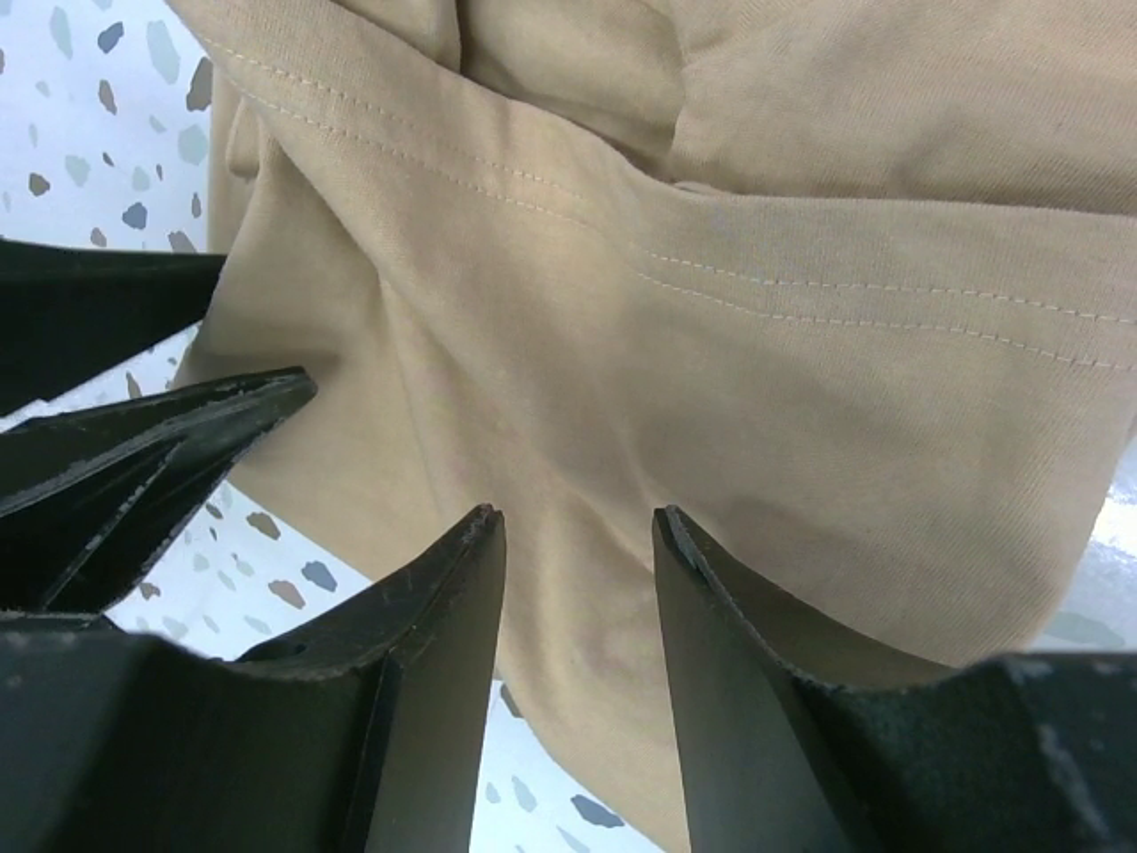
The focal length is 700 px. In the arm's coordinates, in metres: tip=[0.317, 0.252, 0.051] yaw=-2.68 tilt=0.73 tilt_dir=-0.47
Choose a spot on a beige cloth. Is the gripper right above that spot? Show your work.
Beige cloth: pixel (779, 267)
Spot straight below the gripper: (634, 476)
Offset right in the image ≈ 0.036 m
Offset up in the image ≈ 0.052 m
Image right, in the arm's axes = (cos(yaw), sin(yaw)) = (cos(-2.68), sin(-2.68)) = (-0.895, -0.445)
Image up, in the arm's axes = (-sin(yaw), cos(yaw)) = (0.445, -0.895)
Move = offset right · image right + offset up · image up = 0.036 · (-0.895, -0.445) + 0.052 · (0.445, -0.895) = (-0.009, -0.063) m
New position = tip + move = (0.317, 0.252) + (-0.009, -0.063) = (0.308, 0.189) m
Length of the move = √((-0.009)² + (-0.063)²) = 0.064 m
Lined up (within 0.02 m)? 0.064 ≥ 0.02, so no
